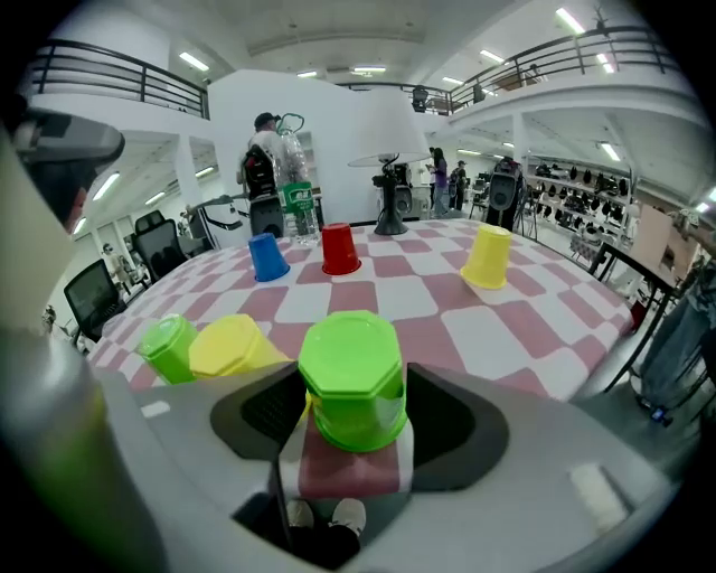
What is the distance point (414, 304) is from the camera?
0.198m

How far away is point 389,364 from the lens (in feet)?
0.207

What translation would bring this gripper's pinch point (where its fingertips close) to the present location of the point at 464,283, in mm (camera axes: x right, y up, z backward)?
(166, 51, -114)

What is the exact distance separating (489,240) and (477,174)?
660.3 centimetres

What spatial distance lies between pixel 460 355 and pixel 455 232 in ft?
1.317

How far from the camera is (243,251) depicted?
48.1 centimetres

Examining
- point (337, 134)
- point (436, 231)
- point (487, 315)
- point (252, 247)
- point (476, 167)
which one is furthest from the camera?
point (476, 167)

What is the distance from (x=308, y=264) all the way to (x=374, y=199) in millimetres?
2948

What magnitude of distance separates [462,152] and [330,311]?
6.447 meters

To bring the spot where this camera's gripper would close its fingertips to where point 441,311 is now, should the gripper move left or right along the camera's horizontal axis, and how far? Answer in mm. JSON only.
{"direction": "right", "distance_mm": 107}

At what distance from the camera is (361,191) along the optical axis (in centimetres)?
275.1

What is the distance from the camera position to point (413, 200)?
286.0cm

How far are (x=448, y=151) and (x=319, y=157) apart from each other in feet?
13.437

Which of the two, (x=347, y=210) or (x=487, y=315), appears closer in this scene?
(x=487, y=315)

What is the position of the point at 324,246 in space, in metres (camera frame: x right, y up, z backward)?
(-0.049, 0.058, -0.271)

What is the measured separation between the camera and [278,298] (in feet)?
0.803

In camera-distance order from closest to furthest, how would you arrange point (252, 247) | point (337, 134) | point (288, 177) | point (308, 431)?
1. point (308, 431)
2. point (252, 247)
3. point (288, 177)
4. point (337, 134)

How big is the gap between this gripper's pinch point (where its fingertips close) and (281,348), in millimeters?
95

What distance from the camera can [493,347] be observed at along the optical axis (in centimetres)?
12.8

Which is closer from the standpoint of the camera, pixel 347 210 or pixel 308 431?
pixel 308 431

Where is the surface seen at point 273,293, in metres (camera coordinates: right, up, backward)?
(-0.130, -0.019, -0.256)

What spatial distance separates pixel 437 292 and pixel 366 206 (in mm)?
3017

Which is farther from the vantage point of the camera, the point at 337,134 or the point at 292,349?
the point at 337,134

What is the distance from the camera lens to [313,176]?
247.1 centimetres

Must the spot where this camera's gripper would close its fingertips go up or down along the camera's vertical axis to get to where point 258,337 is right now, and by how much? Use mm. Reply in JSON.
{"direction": "up", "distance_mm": 20}

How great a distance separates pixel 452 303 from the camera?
0.189m

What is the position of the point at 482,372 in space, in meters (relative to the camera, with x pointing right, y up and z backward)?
(0.107, -0.076, -0.112)
